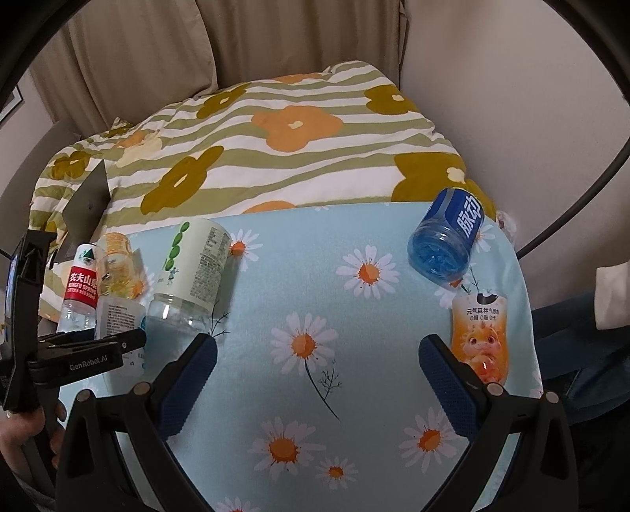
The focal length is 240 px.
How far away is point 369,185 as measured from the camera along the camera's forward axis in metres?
0.431

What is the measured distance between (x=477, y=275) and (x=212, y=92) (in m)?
1.365

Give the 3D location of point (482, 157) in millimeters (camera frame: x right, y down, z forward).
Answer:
(560, -372, 608)

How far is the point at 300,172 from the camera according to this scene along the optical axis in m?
0.544

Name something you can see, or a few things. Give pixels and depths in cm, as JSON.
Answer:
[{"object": "striped flower blanket", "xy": [276, 138], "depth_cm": 65.8}, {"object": "cloth", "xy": [315, 244], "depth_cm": 26.7}]

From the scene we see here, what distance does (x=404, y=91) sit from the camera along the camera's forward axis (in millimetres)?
1003

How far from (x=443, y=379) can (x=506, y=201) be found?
0.745 m

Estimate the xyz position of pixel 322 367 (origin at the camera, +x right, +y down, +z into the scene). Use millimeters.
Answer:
(6, 91, 207)

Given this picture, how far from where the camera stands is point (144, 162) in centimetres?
70.4

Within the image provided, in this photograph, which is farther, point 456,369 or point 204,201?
point 204,201

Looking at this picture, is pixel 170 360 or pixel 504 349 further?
pixel 170 360

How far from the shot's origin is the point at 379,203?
11.48 inches

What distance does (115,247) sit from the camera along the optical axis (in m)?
0.228

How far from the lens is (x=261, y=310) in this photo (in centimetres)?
23.5

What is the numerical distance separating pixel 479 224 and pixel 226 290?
27.8 cm

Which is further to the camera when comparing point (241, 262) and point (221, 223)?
point (221, 223)

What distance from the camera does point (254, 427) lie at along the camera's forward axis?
0.183 metres

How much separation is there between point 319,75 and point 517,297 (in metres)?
1.273
